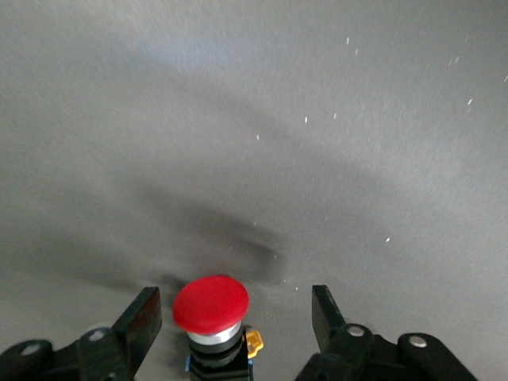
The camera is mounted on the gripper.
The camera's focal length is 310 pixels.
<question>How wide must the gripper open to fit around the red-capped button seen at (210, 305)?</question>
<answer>approx. 0.038 m</answer>
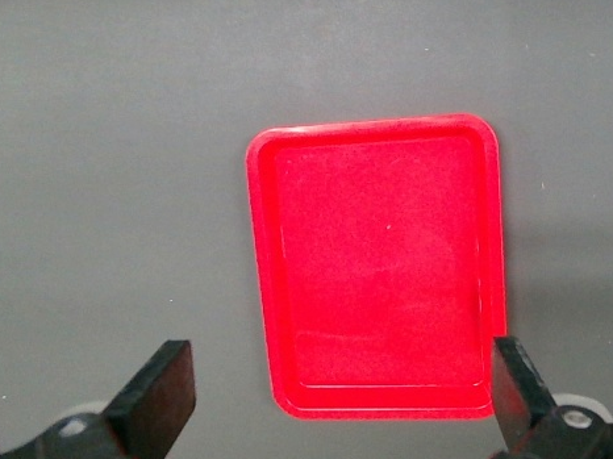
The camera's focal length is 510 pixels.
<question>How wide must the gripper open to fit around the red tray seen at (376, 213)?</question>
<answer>approx. 0.269 m</answer>
